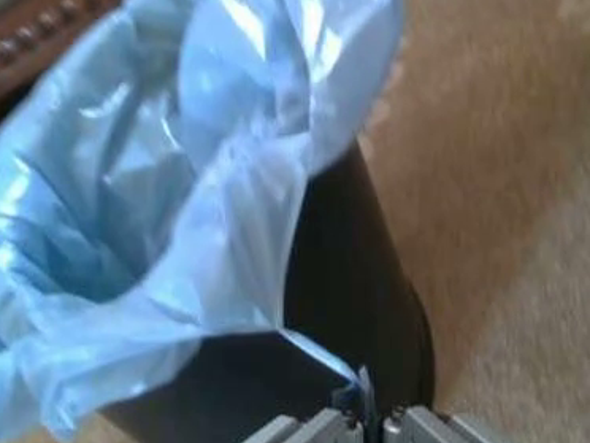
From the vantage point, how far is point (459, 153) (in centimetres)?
52.8

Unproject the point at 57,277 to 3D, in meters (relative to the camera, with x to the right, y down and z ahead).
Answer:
(-0.133, 0.024, 0.301)

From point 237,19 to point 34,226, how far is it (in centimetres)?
14.8

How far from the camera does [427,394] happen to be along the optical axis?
416 mm

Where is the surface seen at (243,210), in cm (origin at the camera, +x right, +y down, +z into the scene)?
(-2.3, -0.4, 23.9)

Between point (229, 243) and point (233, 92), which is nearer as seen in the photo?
point (229, 243)

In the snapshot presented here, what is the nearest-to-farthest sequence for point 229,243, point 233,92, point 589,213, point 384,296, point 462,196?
point 229,243 → point 233,92 → point 384,296 → point 589,213 → point 462,196

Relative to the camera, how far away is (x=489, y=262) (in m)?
0.457

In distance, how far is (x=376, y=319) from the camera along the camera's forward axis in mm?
343

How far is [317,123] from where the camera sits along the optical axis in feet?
0.822

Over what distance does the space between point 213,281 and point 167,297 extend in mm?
24

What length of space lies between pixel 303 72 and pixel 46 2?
66.6 centimetres

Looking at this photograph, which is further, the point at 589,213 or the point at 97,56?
the point at 589,213

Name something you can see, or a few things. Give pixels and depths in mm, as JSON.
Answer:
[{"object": "bag", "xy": [168, 191], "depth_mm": 314}, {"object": "bin wall", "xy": [351, 304], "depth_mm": 318}]

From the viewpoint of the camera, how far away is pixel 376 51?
0.865ft

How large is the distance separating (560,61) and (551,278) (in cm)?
19.9

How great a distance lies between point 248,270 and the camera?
0.239 metres

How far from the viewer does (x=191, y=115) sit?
0.308 m
